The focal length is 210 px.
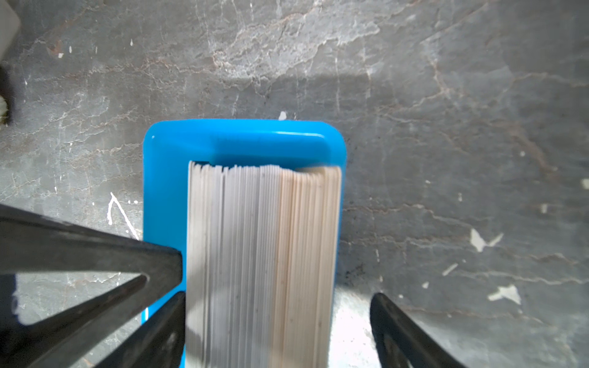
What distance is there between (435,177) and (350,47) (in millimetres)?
75

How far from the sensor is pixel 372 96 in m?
0.106

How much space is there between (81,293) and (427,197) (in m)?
0.285

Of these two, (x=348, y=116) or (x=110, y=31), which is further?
(x=110, y=31)

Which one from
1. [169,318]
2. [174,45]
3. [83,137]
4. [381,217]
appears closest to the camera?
[169,318]

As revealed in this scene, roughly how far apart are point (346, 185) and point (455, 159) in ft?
0.164

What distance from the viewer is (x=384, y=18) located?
10.2 centimetres

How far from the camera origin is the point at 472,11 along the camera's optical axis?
0.301 feet

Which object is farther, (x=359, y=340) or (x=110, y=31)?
(x=110, y=31)

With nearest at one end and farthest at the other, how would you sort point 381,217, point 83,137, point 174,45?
point 381,217 → point 174,45 → point 83,137

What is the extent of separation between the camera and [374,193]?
0.108m

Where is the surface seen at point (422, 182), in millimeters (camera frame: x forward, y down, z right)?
(101, -1, 69)

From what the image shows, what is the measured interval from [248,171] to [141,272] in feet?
0.212

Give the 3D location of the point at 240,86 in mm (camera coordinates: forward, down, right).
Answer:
(129, -58, -26)

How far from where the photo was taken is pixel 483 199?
94 mm

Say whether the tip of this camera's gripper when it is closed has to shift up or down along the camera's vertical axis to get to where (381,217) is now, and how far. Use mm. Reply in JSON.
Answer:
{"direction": "up", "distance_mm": 34}

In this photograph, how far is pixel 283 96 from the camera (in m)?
0.121

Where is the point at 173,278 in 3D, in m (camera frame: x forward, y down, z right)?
(0.100, 0.042, -0.052)

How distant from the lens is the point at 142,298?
91mm

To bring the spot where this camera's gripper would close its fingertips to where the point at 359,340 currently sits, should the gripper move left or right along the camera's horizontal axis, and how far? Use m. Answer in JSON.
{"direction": "right", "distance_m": 0.044}

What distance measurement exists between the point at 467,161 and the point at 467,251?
0.129 feet

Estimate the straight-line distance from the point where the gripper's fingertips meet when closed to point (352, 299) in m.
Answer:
0.045

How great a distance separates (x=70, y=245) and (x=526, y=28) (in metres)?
0.195

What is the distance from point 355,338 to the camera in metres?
0.114

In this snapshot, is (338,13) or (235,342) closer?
(235,342)

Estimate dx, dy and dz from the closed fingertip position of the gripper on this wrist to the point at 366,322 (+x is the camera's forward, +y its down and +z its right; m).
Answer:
(0.017, 0.020, 0.047)

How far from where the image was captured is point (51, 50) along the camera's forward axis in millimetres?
187
